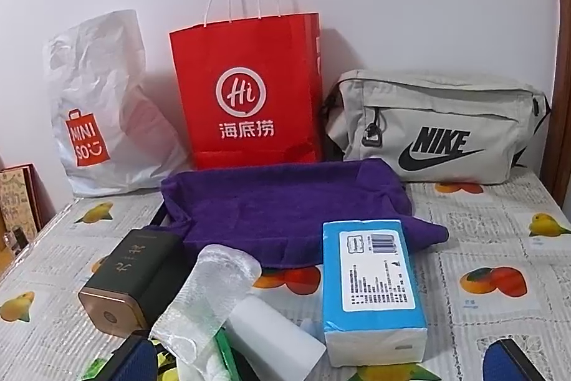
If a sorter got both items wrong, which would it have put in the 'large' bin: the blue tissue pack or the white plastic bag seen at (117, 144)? The blue tissue pack.
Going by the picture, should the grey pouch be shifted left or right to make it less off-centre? Left.
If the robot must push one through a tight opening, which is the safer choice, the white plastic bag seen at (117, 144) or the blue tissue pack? The blue tissue pack.
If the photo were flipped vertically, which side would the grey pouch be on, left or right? Right.
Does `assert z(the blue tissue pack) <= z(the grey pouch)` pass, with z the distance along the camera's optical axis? Yes.
